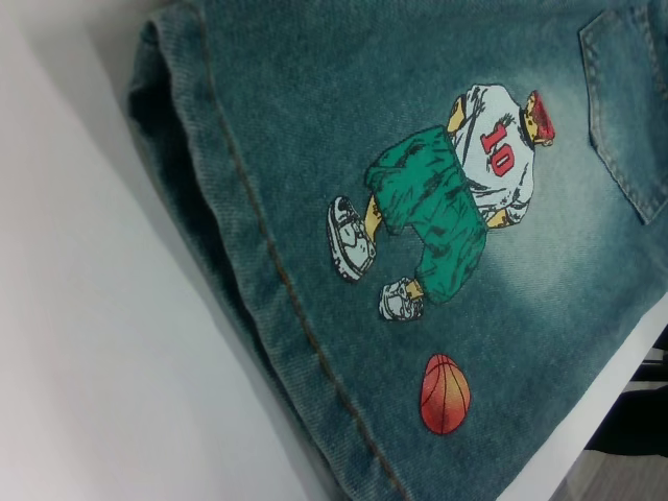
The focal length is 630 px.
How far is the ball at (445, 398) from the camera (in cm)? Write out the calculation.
True size ~ 2.5 cm
Edge pixels: (445, 355), (445, 433)
Size in the image = 433 - 355 = 78 px
Depth = focal length * true size / size in the image = 630 * 2.5 / 78 = 20.2 cm
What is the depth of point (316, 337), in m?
0.171
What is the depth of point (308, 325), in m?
0.169
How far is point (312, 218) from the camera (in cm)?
17.5
